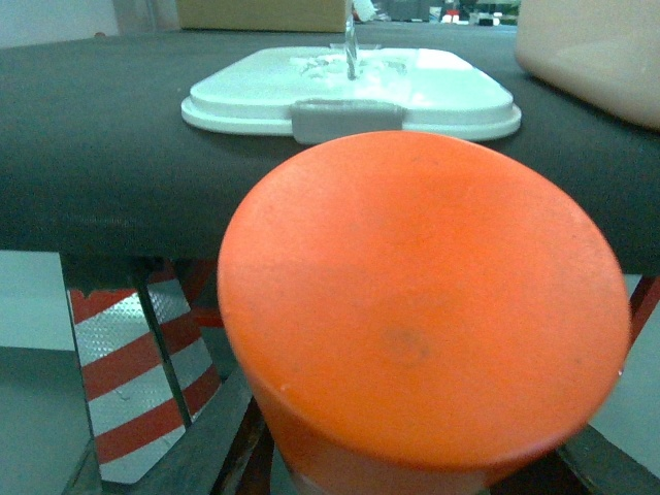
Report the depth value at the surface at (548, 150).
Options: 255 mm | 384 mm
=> 255 mm
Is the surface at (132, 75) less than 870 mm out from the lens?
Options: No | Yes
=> Yes
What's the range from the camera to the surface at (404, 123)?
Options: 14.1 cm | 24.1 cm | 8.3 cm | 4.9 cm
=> 24.1 cm
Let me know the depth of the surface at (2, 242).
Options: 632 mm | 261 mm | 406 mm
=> 261 mm
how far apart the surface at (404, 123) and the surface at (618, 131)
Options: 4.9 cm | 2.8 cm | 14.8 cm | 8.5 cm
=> 14.8 cm
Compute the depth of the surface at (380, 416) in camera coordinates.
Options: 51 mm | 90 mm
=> 51 mm
